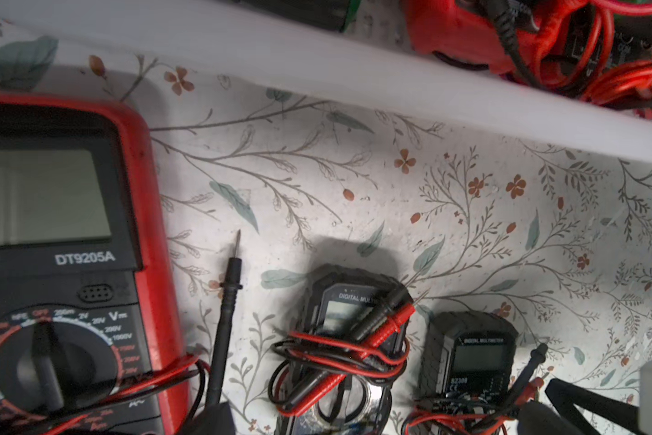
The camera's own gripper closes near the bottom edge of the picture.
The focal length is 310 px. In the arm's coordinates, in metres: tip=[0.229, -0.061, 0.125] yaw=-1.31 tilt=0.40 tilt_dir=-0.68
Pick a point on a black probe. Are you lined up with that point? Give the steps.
Black probe: at (231, 284)
Spot straight below the gripper: (323, 307)
Error right in the image ≈ -0.047 m
Error up in the image ≈ 0.014 m
Image right, in the arm's axes = (cos(yaw), sin(yaw)) = (cos(-1.31), sin(-1.31)) = (0.258, -0.966)
Image up, in the arm's axes = (-sin(yaw), cos(yaw)) = (0.966, 0.258)
Move = error right × image right + error up × image up = -0.047 × (0.258, -0.966) + 0.014 × (0.966, 0.258) = (0.001, 0.049) m
New position = tip + move = (0.229, -0.061) + (0.001, 0.049) = (0.230, -0.012) m
Distance to move = √(0.001² + 0.049²) = 0.049 m
Lined up (within 0.02 m)? 0.049 ≥ 0.02, so no
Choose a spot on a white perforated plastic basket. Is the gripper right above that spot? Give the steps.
White perforated plastic basket: at (273, 58)
Spot straight below the gripper: (323, 307)
Error right in the image ≈ -0.021 m
Error up in the image ≈ 0.095 m
Image right, in the arm's axes = (cos(yaw), sin(yaw)) = (cos(-1.31), sin(-1.31)) = (0.258, -0.966)
Image up, in the arm's axes = (-sin(yaw), cos(yaw)) = (0.966, 0.258)
Move = error right × image right + error up × image up = -0.021 × (0.258, -0.966) + 0.095 × (0.966, 0.258) = (0.086, 0.045) m
New position = tip + move = (0.229, -0.061) + (0.086, 0.045) = (0.315, -0.016) m
Distance to move = √(0.086² + 0.045²) = 0.097 m
Lined up (within 0.02 m)? 0.097 ≥ 0.02, so no
